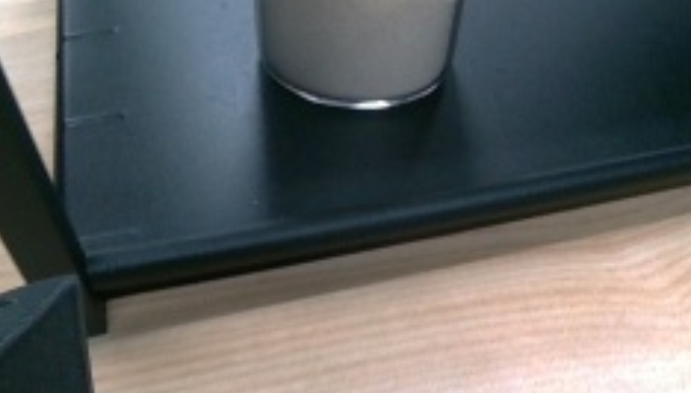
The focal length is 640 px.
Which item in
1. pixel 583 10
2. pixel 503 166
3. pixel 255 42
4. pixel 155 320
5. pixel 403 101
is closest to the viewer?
pixel 155 320

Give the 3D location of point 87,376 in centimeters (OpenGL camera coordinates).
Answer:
(-3.6, -2.5, -8.6)

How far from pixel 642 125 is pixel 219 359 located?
0.425ft

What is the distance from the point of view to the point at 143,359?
13.3cm

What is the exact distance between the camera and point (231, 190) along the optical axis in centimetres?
15.6

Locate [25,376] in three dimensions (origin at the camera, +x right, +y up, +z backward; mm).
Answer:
(-37, -21, -71)

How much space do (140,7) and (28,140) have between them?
12.9 cm

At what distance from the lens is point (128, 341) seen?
0.447 feet

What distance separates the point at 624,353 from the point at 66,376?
4.43 inches

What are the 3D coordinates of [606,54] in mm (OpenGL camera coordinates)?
(82, 44, -207)

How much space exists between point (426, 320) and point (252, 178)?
55mm

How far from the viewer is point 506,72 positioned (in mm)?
198

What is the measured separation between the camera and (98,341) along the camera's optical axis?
0.447 feet

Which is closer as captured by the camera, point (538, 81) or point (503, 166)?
point (503, 166)

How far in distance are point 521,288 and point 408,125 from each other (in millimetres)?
55

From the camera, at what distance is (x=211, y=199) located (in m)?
0.153

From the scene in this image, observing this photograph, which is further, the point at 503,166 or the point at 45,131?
the point at 45,131

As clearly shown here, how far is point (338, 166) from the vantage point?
0.164 meters

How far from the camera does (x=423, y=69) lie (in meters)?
0.184

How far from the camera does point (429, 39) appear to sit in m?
0.180

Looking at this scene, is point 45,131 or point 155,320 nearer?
point 155,320

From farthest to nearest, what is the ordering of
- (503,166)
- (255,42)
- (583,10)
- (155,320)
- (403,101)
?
(583,10) > (255,42) > (403,101) > (503,166) > (155,320)

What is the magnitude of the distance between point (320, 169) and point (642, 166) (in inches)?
3.26
